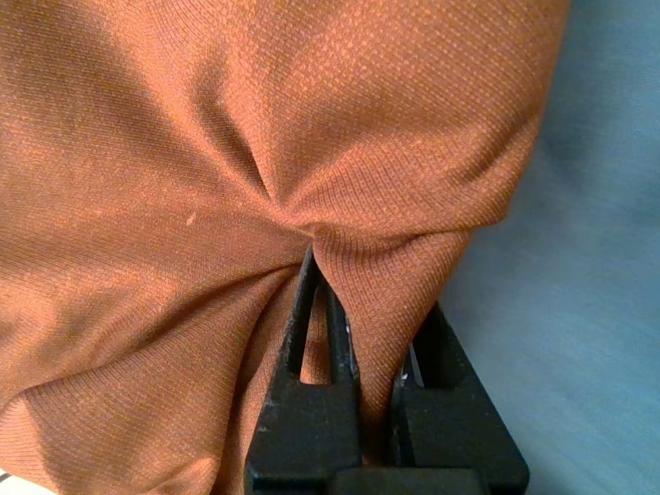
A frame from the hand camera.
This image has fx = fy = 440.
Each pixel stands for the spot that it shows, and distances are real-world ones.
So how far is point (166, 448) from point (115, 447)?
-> 0.018 m
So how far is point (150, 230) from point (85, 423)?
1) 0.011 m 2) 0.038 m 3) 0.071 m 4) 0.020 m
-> 3
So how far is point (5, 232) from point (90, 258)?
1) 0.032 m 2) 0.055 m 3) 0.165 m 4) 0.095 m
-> 1
